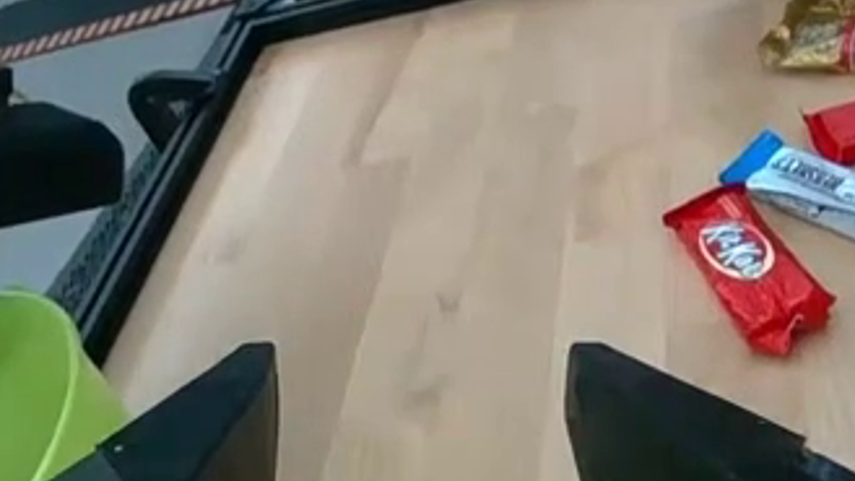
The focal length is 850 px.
To reach the green bucket seen at [29, 412], the candy seen at [775, 302] would have to move horizontally in the image, toward the left.
best vertical move in the frame to get closer to the green bucket seen at [29, 412]: down
Sliding the candy seen at [775, 302] over to the green bucket seen at [29, 412] would move it in the image in this vertical direction: down.
